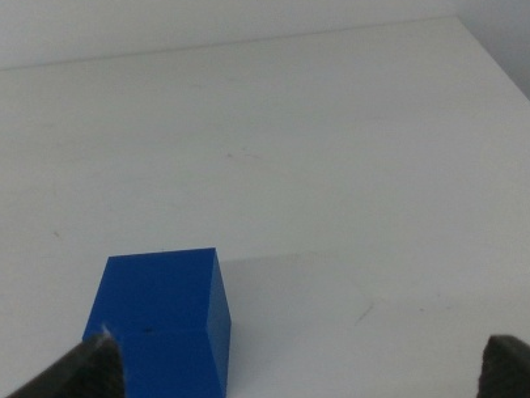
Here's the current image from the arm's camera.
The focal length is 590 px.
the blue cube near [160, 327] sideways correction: 5.2 cm to the left
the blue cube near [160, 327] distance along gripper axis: 11.1 cm
